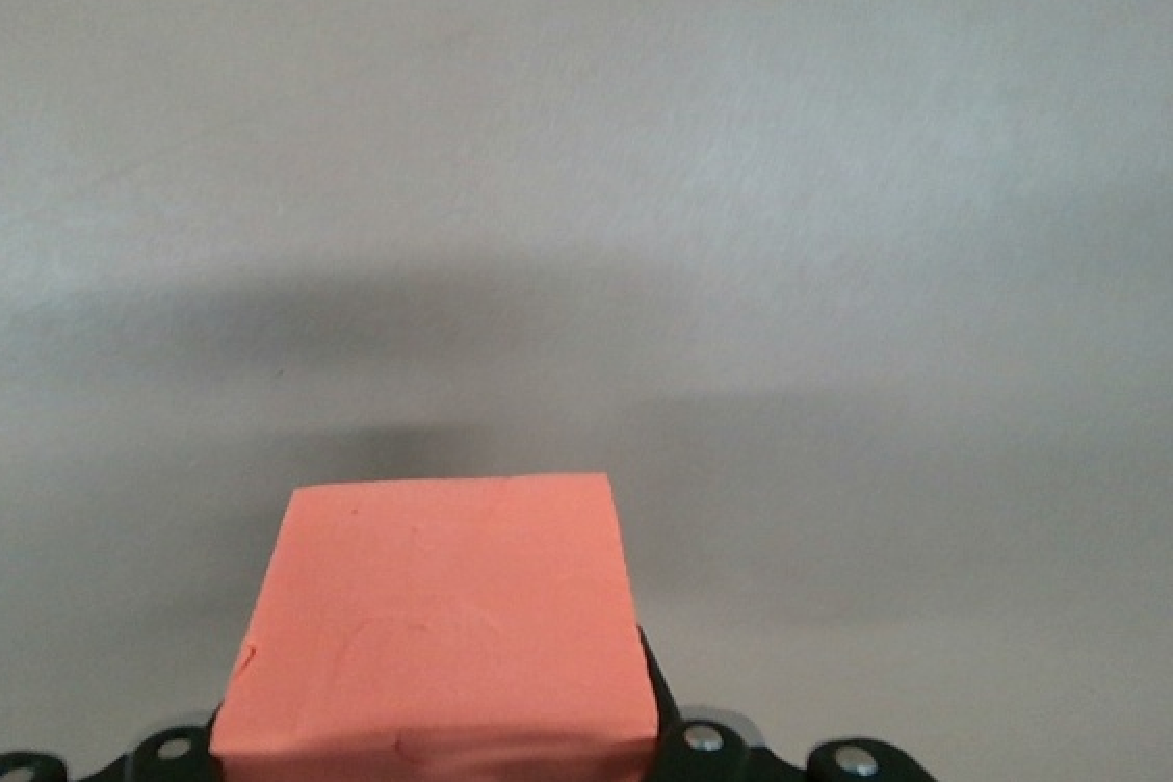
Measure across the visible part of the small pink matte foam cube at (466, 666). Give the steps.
True span ~ 6.1 cm
Edge pixels: (236, 666), (643, 666)
Span in pixels = 643 - 236 = 407 px
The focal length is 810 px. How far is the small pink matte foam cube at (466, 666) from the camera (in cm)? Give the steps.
Distance from the camera = focal length * true span / span in pixels = 810 * 6.1 / 407 = 12.1 cm
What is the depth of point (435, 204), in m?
0.247
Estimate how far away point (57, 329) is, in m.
0.262
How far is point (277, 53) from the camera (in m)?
0.242
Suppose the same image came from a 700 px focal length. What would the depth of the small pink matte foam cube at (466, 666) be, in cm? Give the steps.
Distance from the camera = focal length * true span / span in pixels = 700 * 6.1 / 407 = 10.5 cm
